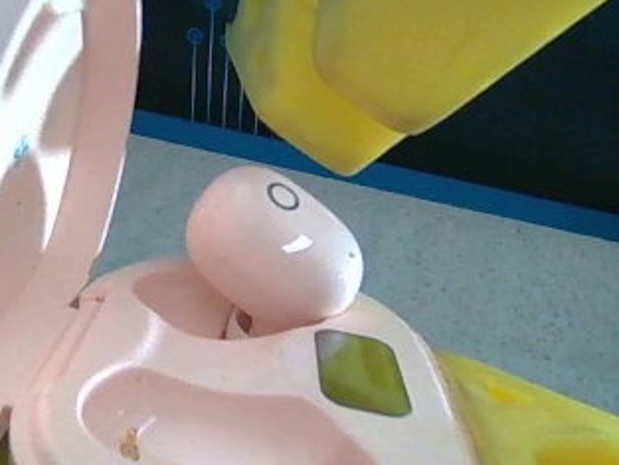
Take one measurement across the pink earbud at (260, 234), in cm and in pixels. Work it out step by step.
True span ≈ 2.0 cm
Edges: (214, 180), (329, 316)
Span in the image = sqrt((329 - 214)^2 + (316 - 180)^2) = 178 px
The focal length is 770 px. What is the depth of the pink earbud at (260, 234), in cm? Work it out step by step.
Depth = focal length * true span / span in the image = 770 * 2.0 / 178 = 8.7 cm
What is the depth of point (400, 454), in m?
0.060
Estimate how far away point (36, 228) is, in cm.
8.6
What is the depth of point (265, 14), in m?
0.110
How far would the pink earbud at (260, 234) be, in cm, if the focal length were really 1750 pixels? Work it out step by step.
Depth = focal length * true span / span in the image = 1750 * 2.0 / 178 = 19.7 cm
